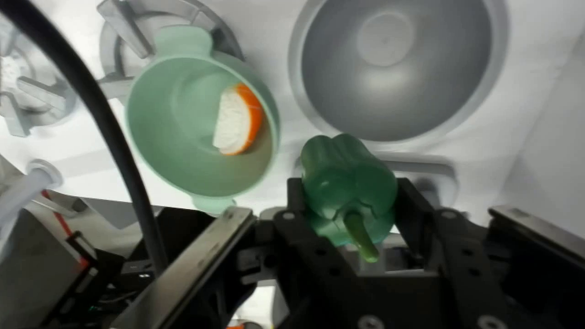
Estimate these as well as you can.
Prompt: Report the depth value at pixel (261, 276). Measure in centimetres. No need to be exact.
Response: Approximately 12 cm.

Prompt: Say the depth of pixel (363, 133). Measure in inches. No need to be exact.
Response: Its depth is about 12 in.

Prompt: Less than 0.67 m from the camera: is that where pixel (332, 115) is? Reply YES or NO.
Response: YES

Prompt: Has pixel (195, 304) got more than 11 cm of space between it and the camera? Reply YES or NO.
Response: NO

